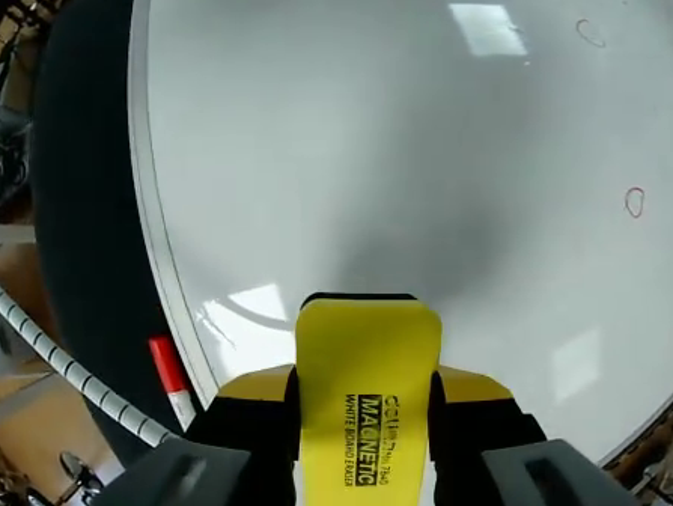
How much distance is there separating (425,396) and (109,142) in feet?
0.79

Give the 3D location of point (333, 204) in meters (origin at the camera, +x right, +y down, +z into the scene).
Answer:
(-0.002, -0.027, 0.174)

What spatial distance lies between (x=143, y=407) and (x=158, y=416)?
0.045 ft

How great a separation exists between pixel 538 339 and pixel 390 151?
158 millimetres

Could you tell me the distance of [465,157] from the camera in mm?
172

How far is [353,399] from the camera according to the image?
94 mm

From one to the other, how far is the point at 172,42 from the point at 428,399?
0.850ft

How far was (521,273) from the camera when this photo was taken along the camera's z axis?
0.575 feet

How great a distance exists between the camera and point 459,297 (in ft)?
0.58

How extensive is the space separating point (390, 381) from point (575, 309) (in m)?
0.17

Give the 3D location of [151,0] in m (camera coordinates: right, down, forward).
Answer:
(-0.163, -0.204, 0.167)

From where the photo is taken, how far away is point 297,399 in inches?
3.73

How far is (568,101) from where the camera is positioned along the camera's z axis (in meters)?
0.17

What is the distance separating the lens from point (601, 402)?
0.18 m

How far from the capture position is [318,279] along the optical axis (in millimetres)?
175

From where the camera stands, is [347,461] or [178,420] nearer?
[347,461]

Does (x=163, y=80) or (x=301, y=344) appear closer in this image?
(x=301, y=344)

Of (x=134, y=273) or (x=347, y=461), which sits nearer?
(x=347, y=461)

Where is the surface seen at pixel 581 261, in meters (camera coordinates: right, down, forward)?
(0.172, 0.009, 0.175)

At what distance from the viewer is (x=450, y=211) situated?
0.570 feet

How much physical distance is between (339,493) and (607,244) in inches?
9.36
